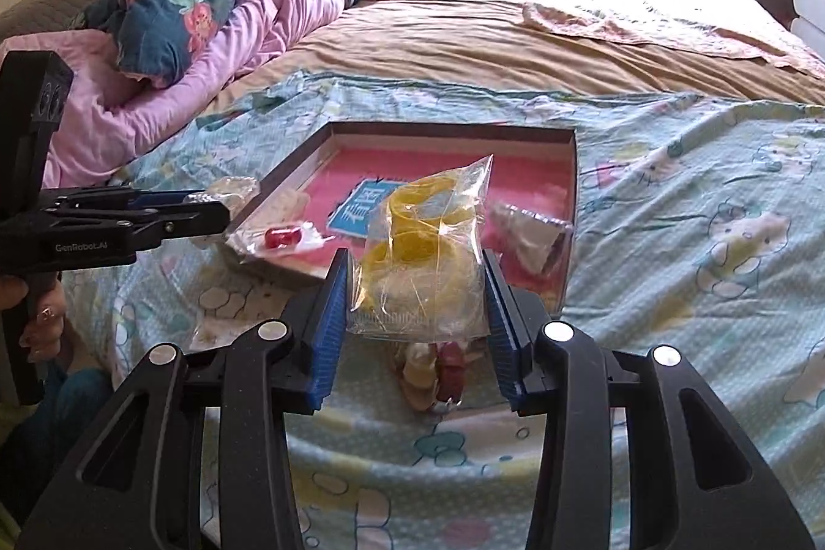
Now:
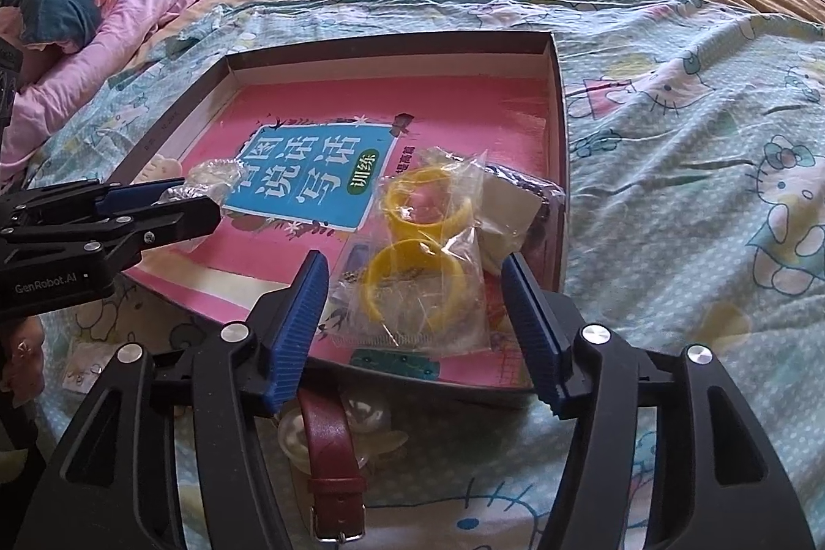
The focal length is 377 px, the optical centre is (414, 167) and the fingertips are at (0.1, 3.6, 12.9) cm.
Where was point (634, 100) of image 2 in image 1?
[627, 176]
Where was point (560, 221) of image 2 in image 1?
[569, 246]
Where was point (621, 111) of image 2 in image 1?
[617, 184]
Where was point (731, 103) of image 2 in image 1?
[699, 177]
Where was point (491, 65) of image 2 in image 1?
[531, 150]
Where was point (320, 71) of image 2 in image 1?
[404, 143]
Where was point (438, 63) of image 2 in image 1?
[495, 147]
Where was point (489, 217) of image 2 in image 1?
[528, 238]
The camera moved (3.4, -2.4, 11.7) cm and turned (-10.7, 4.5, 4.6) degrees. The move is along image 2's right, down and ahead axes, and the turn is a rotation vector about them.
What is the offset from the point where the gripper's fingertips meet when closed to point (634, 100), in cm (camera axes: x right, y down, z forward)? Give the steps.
Same point in image 1: (627, 176)
Lens distortion: too large to triangulate
Depth by eye ≈ 20.7 cm
Right of the camera ≈ 14.0 cm
Down from the camera ≈ -4.2 cm
From the fingertips = (right, down, depth) - fingertips = (14.0, -4.2, 20.7) - (0.1, 3.6, 12.9) = (13.9, -7.8, 7.8) cm
Would the fingertips close on that exact spot? no
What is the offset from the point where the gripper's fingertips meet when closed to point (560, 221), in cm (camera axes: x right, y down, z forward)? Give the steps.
Same point in image 1: (569, 246)
Lens distortion: small
Without the rotation = (569, 246) rotated by (10.7, -4.5, -4.6) degrees = (536, 162)
Parallax in y = 162 - 221 = -59 px
Pixels from centre = 162 - 167 = -5 px
Depth = (focal length × move down - pixels from centre × move ahead) / parallax = (377 × (-2.4) - (-5) × 11.7) / (-59) = (-904.8 - (-58.5)) / (-59) = -846.3 / (-59) = 14.3 cm
Right of the camera ≈ 5.9 cm
Down from the camera ≈ 2.2 cm
From the fingertips = (right, down, depth) - fingertips = (5.9, 2.2, 14.3) - (0.1, 3.6, 12.9) = (5.8, -1.4, 1.4) cm
Would the fingertips close on that exact spot? no
